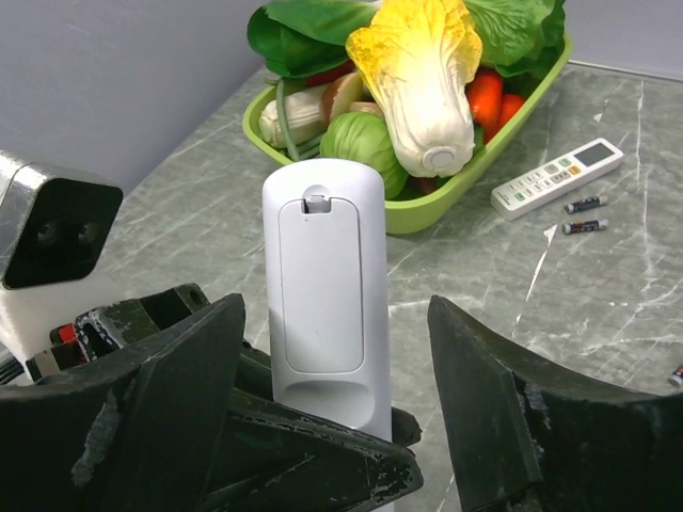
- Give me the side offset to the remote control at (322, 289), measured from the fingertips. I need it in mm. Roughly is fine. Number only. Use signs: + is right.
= -4
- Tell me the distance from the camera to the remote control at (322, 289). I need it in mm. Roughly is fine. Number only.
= 146
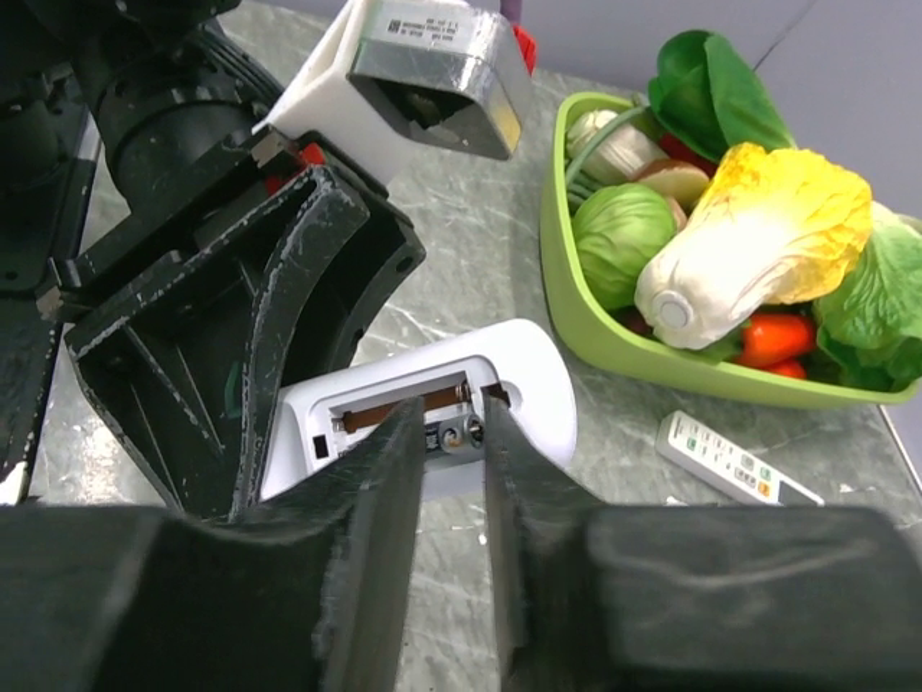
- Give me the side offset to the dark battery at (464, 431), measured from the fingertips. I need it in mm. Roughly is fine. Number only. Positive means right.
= 3
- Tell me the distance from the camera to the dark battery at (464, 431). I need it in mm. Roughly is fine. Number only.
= 156
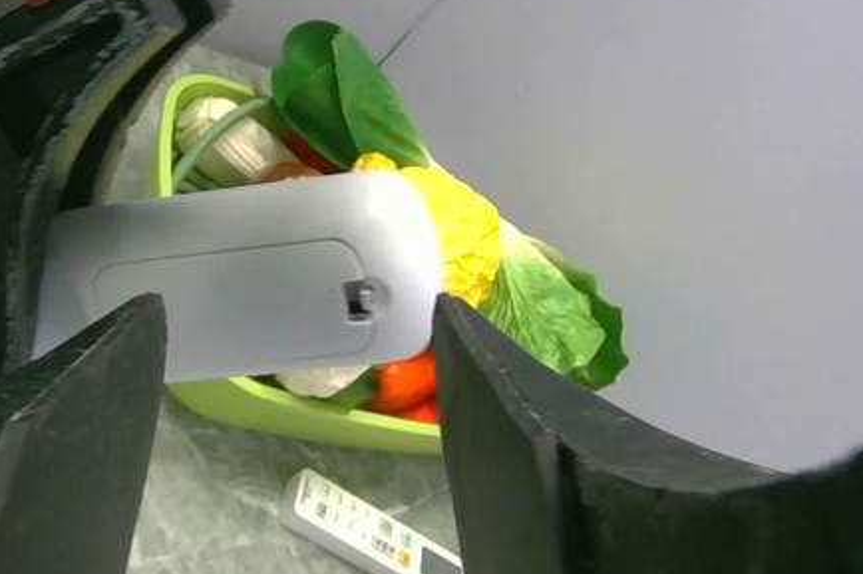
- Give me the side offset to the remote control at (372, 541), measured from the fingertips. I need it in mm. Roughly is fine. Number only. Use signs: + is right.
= 38
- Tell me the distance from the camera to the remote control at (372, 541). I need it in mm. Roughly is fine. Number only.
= 515
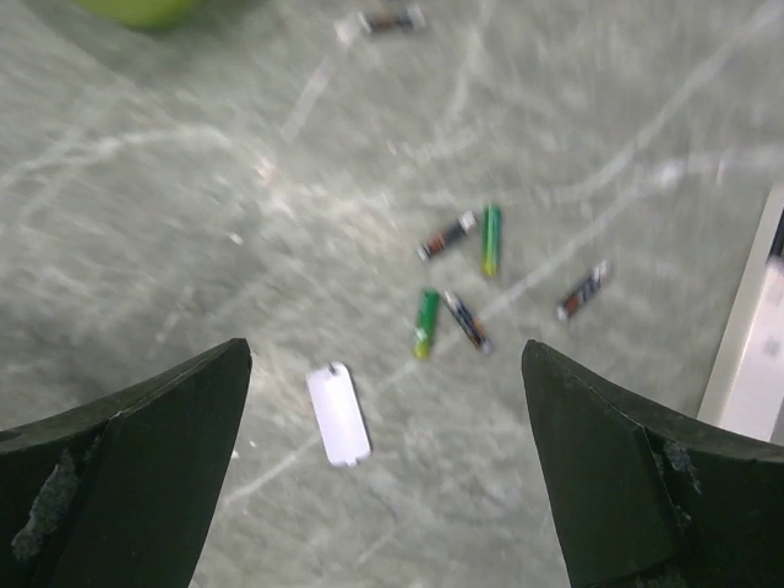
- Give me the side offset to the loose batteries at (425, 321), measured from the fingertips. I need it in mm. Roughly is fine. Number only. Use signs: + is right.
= 20
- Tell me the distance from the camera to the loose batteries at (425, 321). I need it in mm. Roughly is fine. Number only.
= 299
